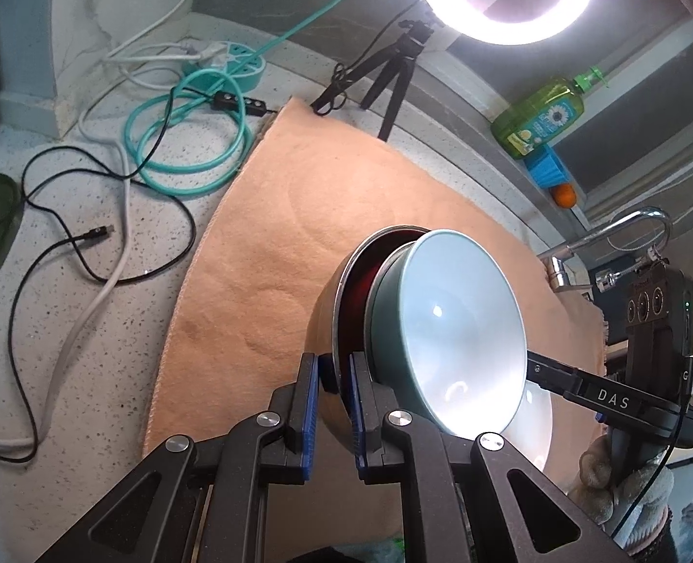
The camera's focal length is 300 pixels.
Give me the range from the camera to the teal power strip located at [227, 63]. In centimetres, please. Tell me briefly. Roughly 29.1 centimeters.
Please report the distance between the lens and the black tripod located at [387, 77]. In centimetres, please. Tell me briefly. 34.2 centimeters.
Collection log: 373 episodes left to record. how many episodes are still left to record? There are 373 episodes left to record.
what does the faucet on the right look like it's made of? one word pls Metal
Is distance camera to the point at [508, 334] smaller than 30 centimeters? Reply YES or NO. YES
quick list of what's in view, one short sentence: There are bowls, a pot-like container, a brown mat, cables, a small tripod, a light, a green bottle, a faucet and a black gripper.
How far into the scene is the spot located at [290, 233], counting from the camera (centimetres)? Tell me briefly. About 24.4 centimeters from the camera.
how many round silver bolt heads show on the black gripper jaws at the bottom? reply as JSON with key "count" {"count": 4}
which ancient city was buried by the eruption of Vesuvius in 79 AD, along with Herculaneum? Pompeii
